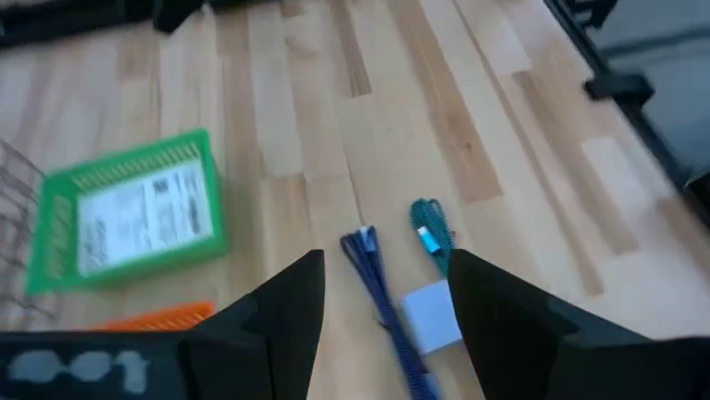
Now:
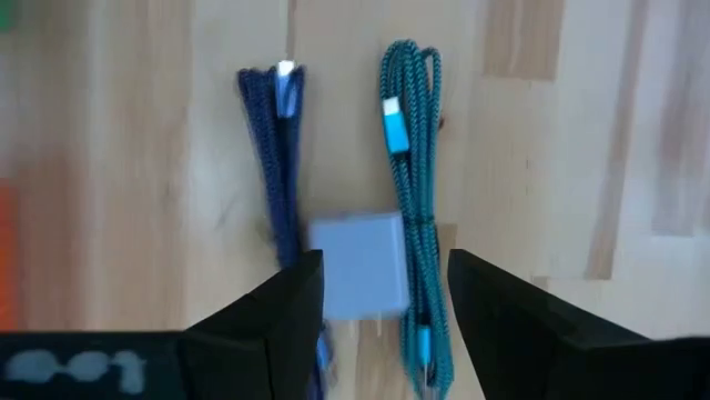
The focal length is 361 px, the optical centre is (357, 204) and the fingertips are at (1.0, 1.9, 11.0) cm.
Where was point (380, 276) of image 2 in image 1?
[447, 316]
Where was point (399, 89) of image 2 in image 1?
[424, 221]
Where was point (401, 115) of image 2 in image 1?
[429, 233]
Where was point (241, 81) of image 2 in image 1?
[342, 243]
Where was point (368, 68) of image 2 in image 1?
[405, 218]
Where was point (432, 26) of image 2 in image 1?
[429, 189]
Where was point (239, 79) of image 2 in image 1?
[341, 242]
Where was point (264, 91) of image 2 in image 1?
[357, 242]
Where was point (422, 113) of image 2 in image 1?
[440, 229]
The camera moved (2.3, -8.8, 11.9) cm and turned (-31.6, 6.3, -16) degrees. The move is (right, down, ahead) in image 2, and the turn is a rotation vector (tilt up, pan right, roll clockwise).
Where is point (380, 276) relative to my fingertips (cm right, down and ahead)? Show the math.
Same point in image 1: (447, 316)
Lens distortion: small
Corrected for the turn = (447, 316) rotated by (31.6, -6.3, 16) degrees = (398, 128)
Shift in y = 128 - 276 = -148 px
Pixels from centre = 128 - 204 = -76 px
Depth = (focal length * move down - pixels from centre * move ahead) / shift = (361 * (-8.8) - (-76) * 11.9) / (-148) = (-3176.8 - (-904.4)) / (-148) = -2272.4 / (-148) = 15.4 cm
Right of the camera = (x - centre x) * depth / focal length = (380 - 357) * 15.4 / 361 = 1.0 cm
Down from the camera = (y - centre y) * depth / focal length = (276 - 204) * 15.4 / 361 = 3.1 cm
From the fingertips = (right, down, depth) - fingertips = (1.0, 3.1, 15.4) - (1.0, 1.9, 11.0) = (0.0, 1.2, 4.4) cm
Would closing now pinch that exact spot? no
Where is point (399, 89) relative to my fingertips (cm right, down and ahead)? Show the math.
Same point in image 1: (424, 221)
Lens distortion: small
Corrected for the turn = (424, 221) rotated by (31.6, -6.3, 16) degrees = (411, 24)
Shift in y = 24 - 89 = -65 px
Pixels from centre = 24 - 204 = -180 px
Depth = (focal length * move down - pixels from centre * move ahead) / shift = (361 * (-8.8) - (-180) * 11.9) / (-65) = (-3176.8 - (-2142)) / (-65) = -1034.8 / (-65) = 15.9 cm
Right of the camera = (x - centre x) * depth / focal length = (399 - 357) * 15.9 / 361 = 1.8 cm
Down from the camera = (y - centre y) * depth / focal length = (89 - 204) * 15.9 / 361 = -5.1 cm
From the fingertips = (right, down, depth) - fingertips = (1.8, -5.1, 15.9) - (1.0, 1.9, 11.0) = (0.8, -7.0, 4.9) cm
Would closing now pinch that exact spot? no
